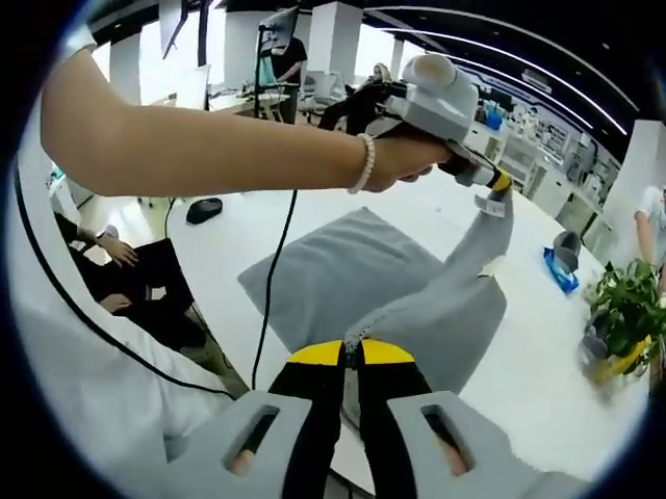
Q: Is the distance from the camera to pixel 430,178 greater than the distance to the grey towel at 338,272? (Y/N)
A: Y
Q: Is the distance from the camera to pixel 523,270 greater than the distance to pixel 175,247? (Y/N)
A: Y
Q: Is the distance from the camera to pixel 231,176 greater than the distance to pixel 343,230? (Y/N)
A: N
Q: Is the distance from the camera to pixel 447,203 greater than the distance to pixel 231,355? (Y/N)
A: Y
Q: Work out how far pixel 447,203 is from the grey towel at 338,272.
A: 42.5 centimetres
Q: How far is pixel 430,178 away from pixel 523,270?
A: 44.2 centimetres
